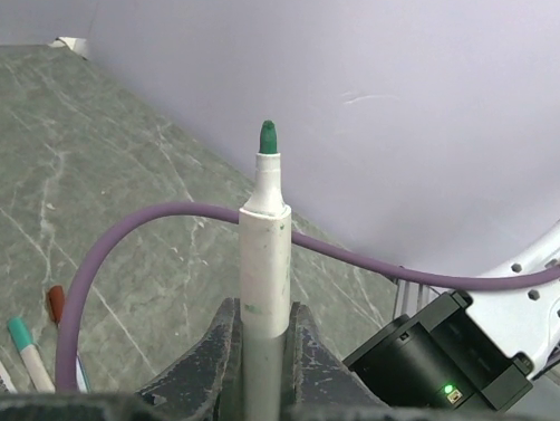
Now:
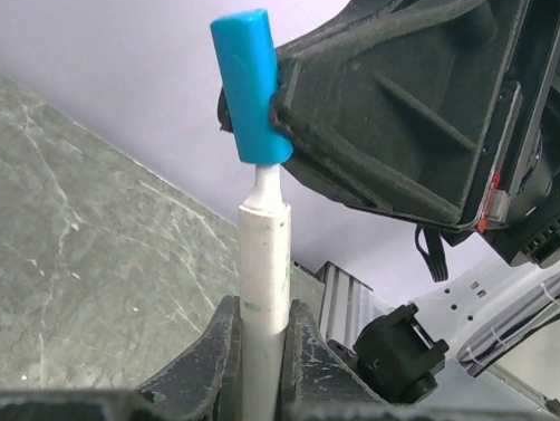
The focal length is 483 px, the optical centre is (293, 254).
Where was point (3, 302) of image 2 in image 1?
[158, 278]
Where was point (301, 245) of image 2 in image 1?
[377, 247]
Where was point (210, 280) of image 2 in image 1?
[304, 275]
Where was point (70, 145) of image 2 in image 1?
[193, 159]
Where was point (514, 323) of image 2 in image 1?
out of view
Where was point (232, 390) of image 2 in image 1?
on the gripper
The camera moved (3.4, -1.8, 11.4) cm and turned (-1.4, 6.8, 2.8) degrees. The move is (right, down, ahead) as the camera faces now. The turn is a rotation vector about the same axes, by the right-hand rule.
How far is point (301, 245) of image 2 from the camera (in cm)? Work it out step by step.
In image 1: (377, 247)
Lens distortion: small
With the camera's turn undone = (377, 247) rotated by (1.4, -6.8, -2.8) degrees = (318, 233)
Parallax in x = 318 - 301 = 17 px
Pixels from centre = 318 - 293 = 25 px
Depth = (focal length * move right - pixels from centre * move ahead) / parallax = (483 * 3.4 - 25 * 11.4) / 17 = (1642.2 - 285) / 17 = 1357.2 / 17 = 79.8 cm
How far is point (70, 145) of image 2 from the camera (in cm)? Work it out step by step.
In image 1: (193, 159)
Lens distortion: small
With the camera's turn undone = (193, 159) rotated by (1.4, -6.8, -2.8) degrees = (126, 150)
Parallax in x = 126 - 70 = 56 px
Pixels from centre = 126 - 293 = -167 px
Depth = (focal length * move right - pixels from centre * move ahead) / parallax = (483 * 3.4 - (-167) * 11.4) / 56 = (1642.2 - (-1903.8)) / 56 = 3546 / 56 = 63.3 cm
